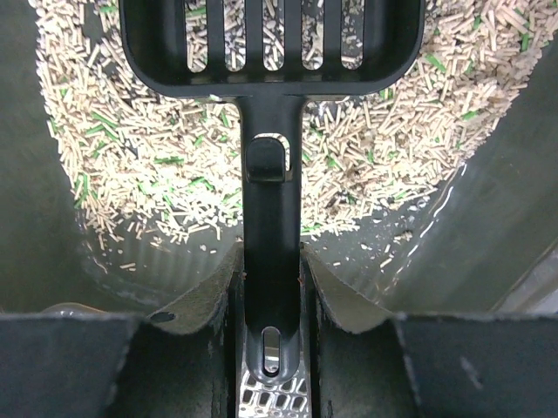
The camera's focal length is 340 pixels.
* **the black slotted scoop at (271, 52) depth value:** 158 mm
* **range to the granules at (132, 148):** 188 mm
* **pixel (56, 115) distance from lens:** 174 mm
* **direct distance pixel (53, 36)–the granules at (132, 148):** 61 mm
